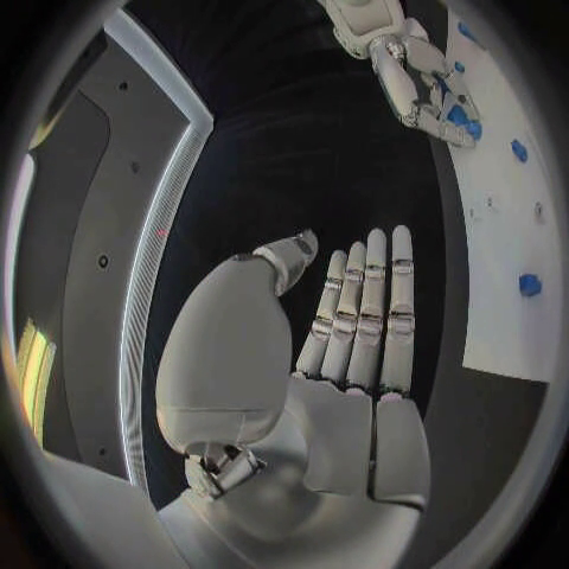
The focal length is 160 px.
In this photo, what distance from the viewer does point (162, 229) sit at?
94.5 centimetres

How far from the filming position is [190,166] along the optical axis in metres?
1.091

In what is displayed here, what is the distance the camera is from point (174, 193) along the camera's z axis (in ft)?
3.283
